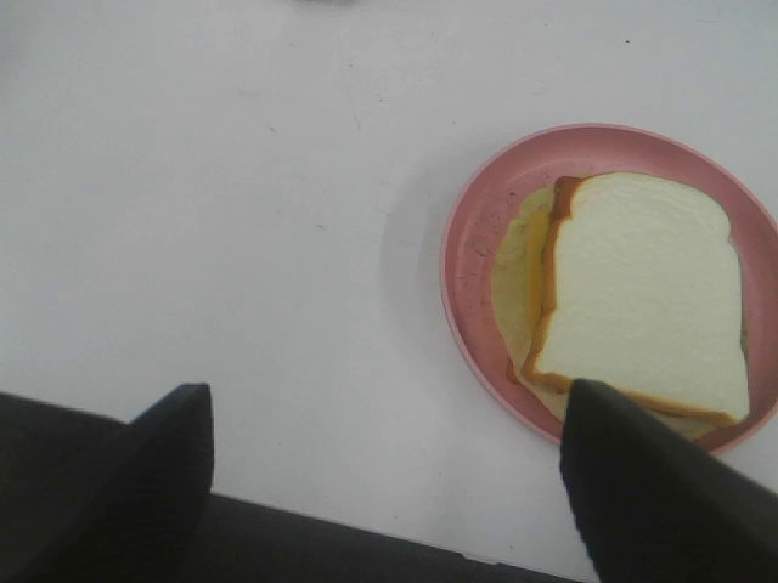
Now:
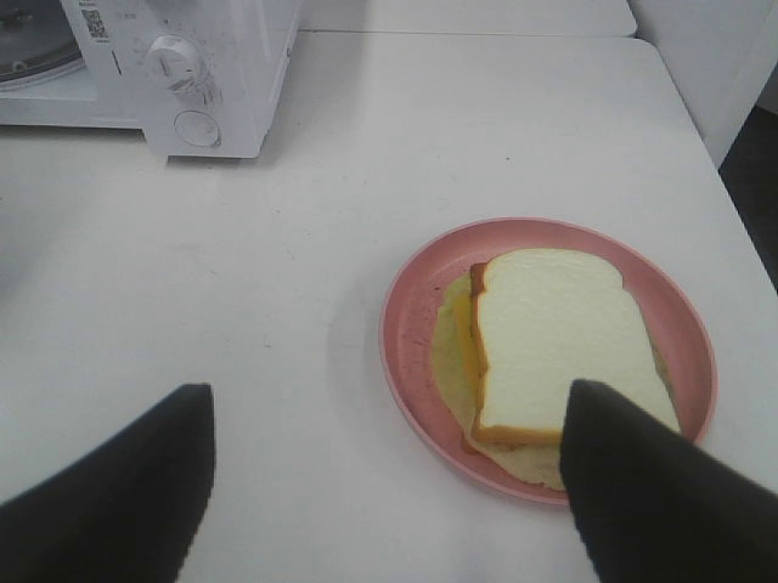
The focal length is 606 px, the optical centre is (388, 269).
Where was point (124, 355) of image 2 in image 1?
[171, 207]
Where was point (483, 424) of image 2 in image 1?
[537, 368]
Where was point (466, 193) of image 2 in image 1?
[568, 79]
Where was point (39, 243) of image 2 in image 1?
[88, 59]
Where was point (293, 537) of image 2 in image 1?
[322, 430]
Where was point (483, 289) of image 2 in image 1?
[568, 215]
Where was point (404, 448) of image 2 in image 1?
[445, 363]
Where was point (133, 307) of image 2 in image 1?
[183, 154]
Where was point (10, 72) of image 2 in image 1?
out of view
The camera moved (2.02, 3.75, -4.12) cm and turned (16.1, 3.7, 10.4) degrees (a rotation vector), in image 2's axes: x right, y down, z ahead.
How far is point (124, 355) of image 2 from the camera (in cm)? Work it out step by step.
Match in image 1: (171, 207)
Lens distortion: small
Without the rotation = (171, 207) rotated by (-16.1, -3.7, -10.4) degrees = (129, 425)
Shift in y = 425 − 355 = 70 px
Pixels from centre = 425 − 269 = 156 px
Depth = (focal length × move down − pixels from centre × move ahead) / shift = (606 × 3.75 − 156 × (-4.12)) / 70 = (2272.5 − (-642.72)) / 70 = 2915.22 / 70 = 41.6 cm
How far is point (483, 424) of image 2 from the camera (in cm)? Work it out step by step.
Match in image 1: (537, 368)
Lens distortion: small
Without the rotation = (537, 368) rotated by (-16.1, -3.7, -10.4) degrees = (539, 524)
Shift in y = 524 − 424 = 100 px
Pixels from centre = 524 − 269 = 255 px
Depth = (focal length × move down − pixels from centre × move ahead) / shift = (606 × 3.75 − 255 × (-4.12)) / 100 = (2272.5 − (-1050.6)) / 100 = 3323.1 / 100 = 33.2 cm
